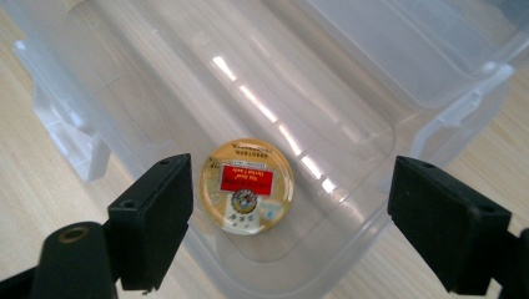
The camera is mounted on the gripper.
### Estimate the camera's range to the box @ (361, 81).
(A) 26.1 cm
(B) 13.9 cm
(A)

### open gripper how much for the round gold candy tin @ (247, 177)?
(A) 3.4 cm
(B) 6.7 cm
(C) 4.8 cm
(B)

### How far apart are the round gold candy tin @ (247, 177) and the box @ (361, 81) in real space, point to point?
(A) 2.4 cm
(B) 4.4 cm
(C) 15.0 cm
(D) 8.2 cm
(C)

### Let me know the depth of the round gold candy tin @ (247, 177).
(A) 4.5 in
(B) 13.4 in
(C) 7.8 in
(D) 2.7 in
(C)

